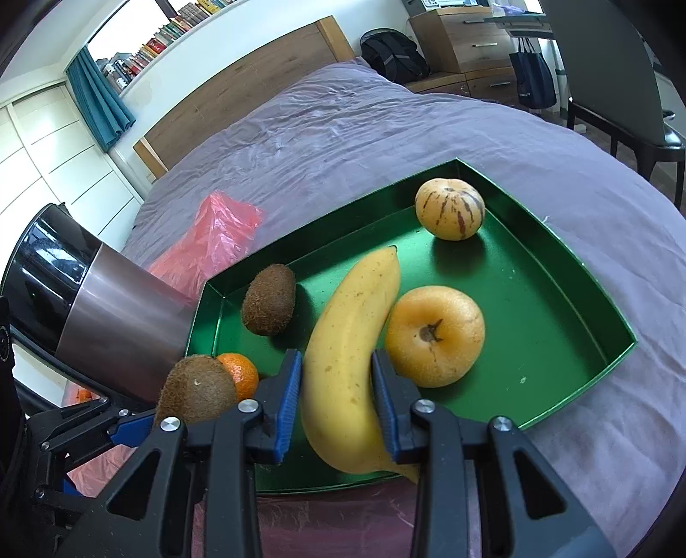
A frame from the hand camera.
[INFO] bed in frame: Y
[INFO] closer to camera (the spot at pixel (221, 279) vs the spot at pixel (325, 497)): spot at pixel (325, 497)
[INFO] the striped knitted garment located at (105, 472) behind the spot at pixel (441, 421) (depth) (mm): not in the image
